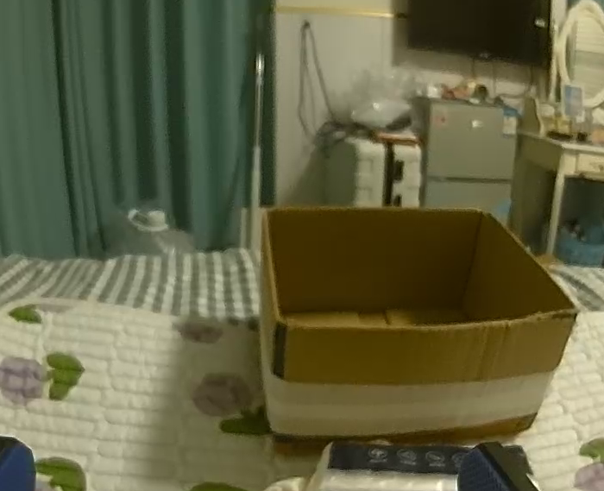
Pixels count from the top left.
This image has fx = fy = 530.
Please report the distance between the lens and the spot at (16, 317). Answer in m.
0.390 m
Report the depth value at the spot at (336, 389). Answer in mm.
318 mm
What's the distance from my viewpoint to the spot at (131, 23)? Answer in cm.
195.3 cm
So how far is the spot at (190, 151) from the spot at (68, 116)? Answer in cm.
52.1 cm
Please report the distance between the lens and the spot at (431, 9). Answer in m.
2.022 m
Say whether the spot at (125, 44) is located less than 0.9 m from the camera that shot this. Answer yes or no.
No
